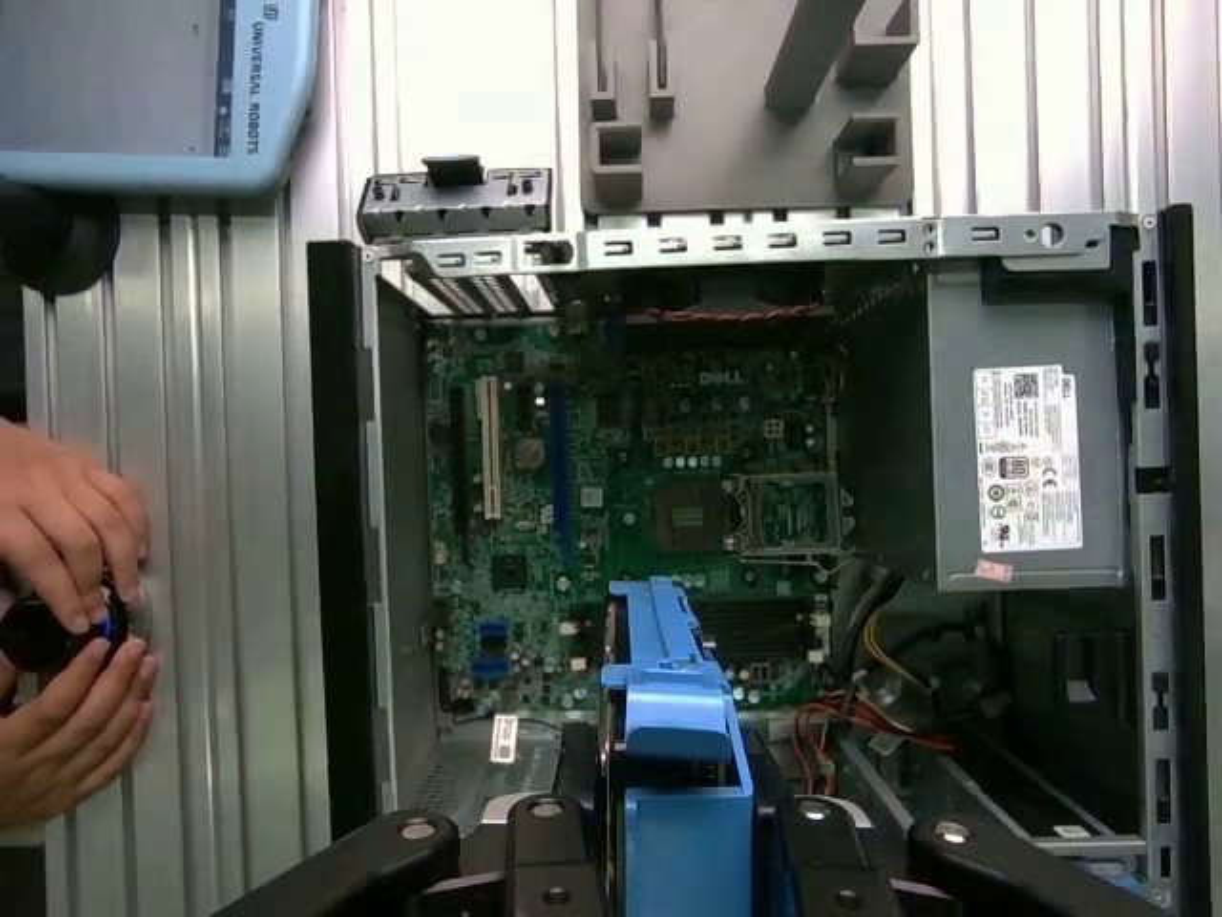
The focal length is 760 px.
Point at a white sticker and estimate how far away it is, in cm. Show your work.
Position in the image: (1028, 472)
Opposite edges: (1023, 366), (1032, 551)
Span in pixels = √((1032 - 1023)² + (551 - 366)²) = 185 px
Real span ≈ 7.8 cm
Distance from the camera = focal length · real span / span in pixels = 760 · 7.8 / 185 = 32.0 cm
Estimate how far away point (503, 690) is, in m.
0.462
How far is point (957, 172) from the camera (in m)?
0.472
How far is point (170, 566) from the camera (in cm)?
49.0
